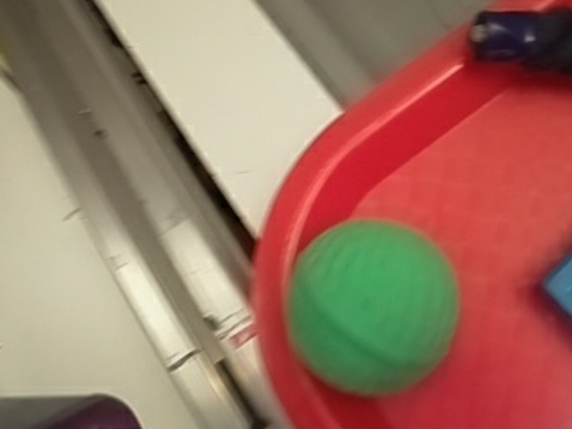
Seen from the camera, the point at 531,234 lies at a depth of 14.4 cm.
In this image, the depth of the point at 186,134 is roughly 19.0 cm.
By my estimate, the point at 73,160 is 19.1 cm from the camera.
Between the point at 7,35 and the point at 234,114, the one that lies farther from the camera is the point at 7,35.
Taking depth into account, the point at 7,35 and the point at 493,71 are 17.3 cm apart.
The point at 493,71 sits 15.1 cm from the camera.
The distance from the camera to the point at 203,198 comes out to 18.0 cm.
